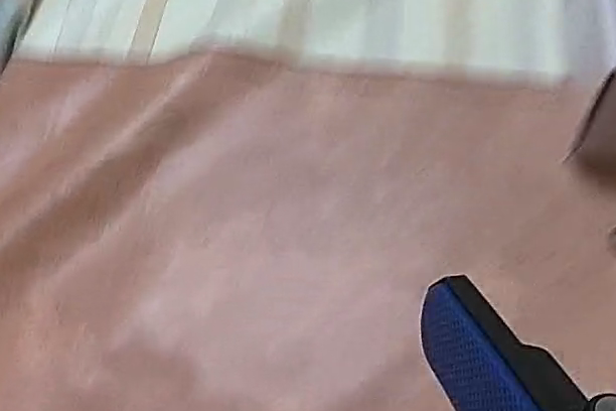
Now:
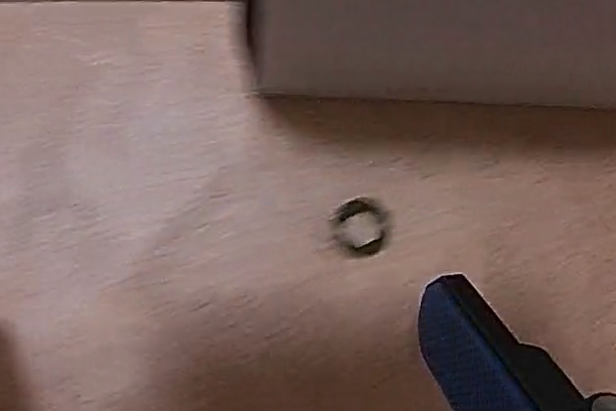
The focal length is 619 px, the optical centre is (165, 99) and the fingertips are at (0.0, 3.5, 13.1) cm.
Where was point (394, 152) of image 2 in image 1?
out of view
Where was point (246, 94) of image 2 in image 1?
[564, 158]
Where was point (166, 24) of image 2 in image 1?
[519, 116]
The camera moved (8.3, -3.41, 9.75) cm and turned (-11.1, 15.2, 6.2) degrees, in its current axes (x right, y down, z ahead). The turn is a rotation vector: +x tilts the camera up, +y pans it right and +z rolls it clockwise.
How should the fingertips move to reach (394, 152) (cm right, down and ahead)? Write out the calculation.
In image 1: out of view, so can't triangulate
Estimated depth ≈ 14.5 cm
Right of the camera ≈ 5.6 cm
Down from the camera ≈ 1.3 cm
Offset = (right, down, depth) − fingertips = (5.6, 1.3, 14.5) − (0.0, 3.5, 13.1) = (5.6, -2.2, 1.4) cm
If I closed now, would that point be between the fingertips? no
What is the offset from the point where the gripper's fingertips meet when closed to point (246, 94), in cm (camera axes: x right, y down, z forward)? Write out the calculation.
In image 1: (564, 158)
Lens distortion: too large to triangulate
Estimated depth ≈ 15.4 cm
Right of the camera = (x − centre x) × depth / focal length = (246 − 165) × 15.4 / 619 = 2.0 cm
Down from the camera = (y − centre y) × depth / focal length = (94 − 99) × 15.4 / 619 = -0.1 cm
Offset = (right, down, depth) − fingertips = (2.0, -0.1, 15.4) − (0.0, 3.5, 13.1) = (2.0, -3.6, 2.3) cm
If I closed now, would that point be between the fingertips? no
